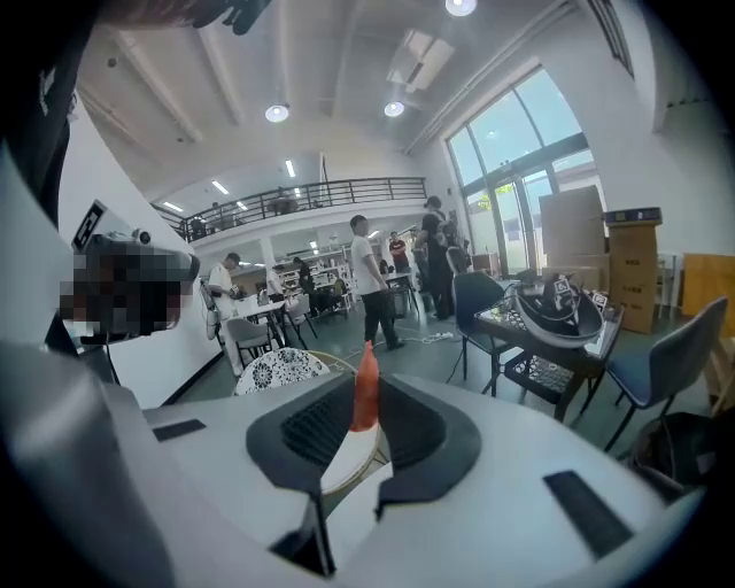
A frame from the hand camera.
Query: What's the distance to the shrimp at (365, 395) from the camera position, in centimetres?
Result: It's roughly 10.0 centimetres from the lens.
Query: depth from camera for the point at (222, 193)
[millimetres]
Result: Its depth is about 3644 millimetres.
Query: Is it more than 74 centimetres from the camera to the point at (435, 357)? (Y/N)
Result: Y
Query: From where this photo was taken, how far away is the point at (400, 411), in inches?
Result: It's about 3.1 inches away.
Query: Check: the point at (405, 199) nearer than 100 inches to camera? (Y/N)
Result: N
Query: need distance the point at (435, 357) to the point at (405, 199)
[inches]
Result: Looks like 196.8 inches.
